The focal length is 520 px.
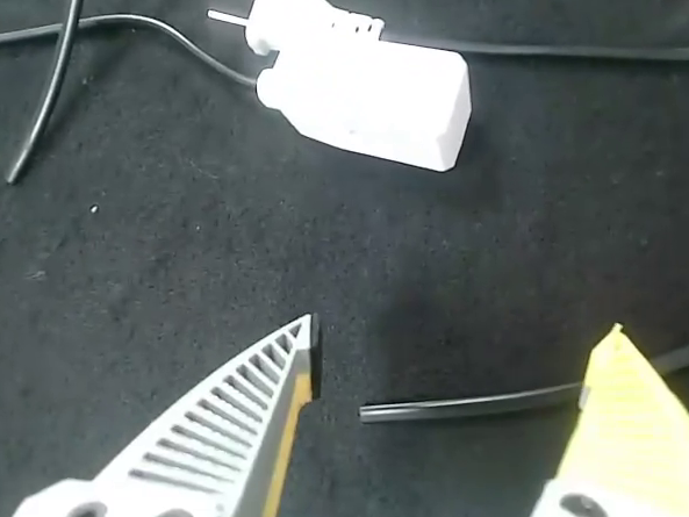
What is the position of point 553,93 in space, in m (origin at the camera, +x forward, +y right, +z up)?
(0.167, 0.067, 0.053)

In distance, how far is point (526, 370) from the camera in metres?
0.15

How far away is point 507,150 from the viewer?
168mm

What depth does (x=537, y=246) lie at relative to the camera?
0.524 ft

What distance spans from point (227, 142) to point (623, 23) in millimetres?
141

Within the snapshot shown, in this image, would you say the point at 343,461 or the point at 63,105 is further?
the point at 63,105

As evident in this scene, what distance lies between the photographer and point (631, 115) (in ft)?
0.52

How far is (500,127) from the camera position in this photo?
0.17 meters

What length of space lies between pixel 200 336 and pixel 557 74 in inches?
5.81

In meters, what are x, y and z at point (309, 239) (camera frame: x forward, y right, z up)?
(0.185, -0.012, 0.007)

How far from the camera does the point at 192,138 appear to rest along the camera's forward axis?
20.4cm

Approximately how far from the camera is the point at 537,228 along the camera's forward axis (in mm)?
161

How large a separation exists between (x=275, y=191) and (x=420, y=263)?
59mm

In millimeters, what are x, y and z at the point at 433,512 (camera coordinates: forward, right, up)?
(155, 26, -75)

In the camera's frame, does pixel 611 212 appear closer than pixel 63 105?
Yes

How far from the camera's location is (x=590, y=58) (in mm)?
165

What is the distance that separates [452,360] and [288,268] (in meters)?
0.06

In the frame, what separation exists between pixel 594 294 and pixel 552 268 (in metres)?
0.01

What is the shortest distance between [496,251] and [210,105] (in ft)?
0.40

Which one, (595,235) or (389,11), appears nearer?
(595,235)

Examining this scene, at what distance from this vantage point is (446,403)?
15.9 cm
